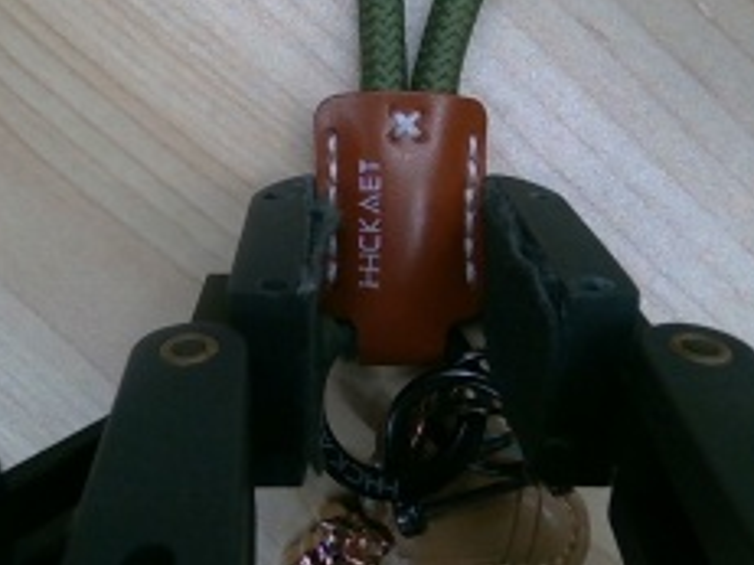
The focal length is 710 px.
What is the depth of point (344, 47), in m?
0.112
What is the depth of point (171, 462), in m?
0.055
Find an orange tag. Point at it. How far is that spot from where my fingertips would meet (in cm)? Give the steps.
Where the fingertips would meet: pixel (400, 240), depth ≈ 11.2 cm
Orange tag: pixel (399, 142), depth ≈ 8.5 cm
Forward = object depth − fingertip depth = 8.5 − 11.2 = -2.7 cm
Right of the fingertips ≈ -0.2 cm
Down from the fingertips ≈ -1.3 cm
Distance = √(forward² + right² + down²) = √((-2.7)² + (-0.2)² + (-1.3)²) = 3.0 cm
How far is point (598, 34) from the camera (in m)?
0.112
